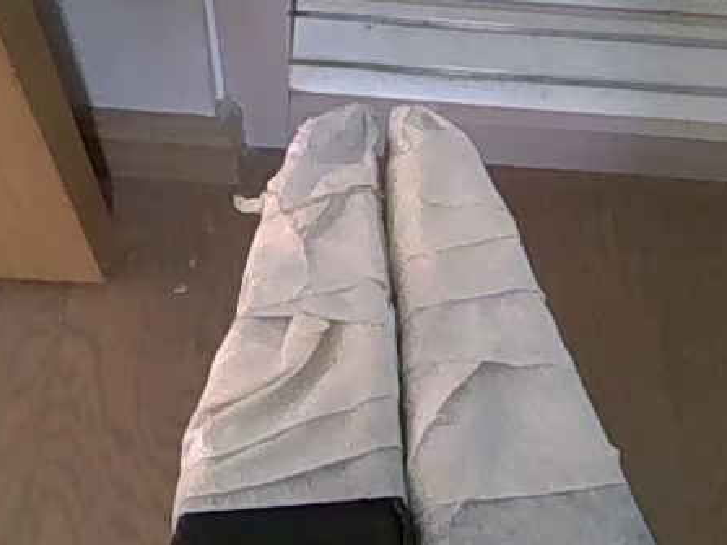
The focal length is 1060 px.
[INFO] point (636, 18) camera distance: 77.3 cm.
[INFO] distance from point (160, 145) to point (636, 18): 35.4 cm.
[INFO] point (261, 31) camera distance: 65.6 cm.
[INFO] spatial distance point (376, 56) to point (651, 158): 21.4 cm.
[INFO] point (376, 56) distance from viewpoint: 74.9 cm.
